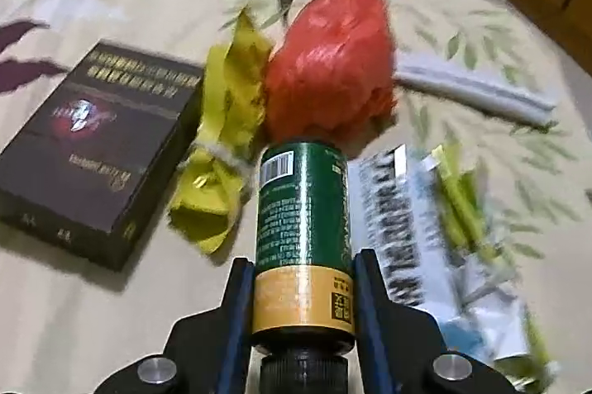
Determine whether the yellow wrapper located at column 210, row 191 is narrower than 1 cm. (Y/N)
N
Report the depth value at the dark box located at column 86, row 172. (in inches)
6.2 in
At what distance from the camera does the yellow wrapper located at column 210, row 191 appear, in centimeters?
17.2 cm
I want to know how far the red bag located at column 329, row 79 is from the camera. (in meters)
0.189 m
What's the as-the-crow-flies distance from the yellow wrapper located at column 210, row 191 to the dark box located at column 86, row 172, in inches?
1.7 in
